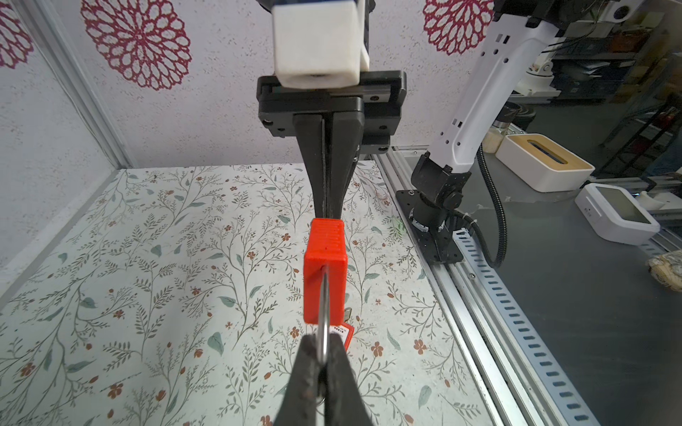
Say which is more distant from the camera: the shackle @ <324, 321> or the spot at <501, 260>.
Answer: spot at <501, 260>
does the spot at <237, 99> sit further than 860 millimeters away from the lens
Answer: no
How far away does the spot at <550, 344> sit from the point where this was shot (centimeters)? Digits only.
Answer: 35.4
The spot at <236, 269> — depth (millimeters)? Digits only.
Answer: 438
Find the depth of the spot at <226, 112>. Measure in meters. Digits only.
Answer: 0.648
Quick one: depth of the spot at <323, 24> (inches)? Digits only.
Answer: 3.3
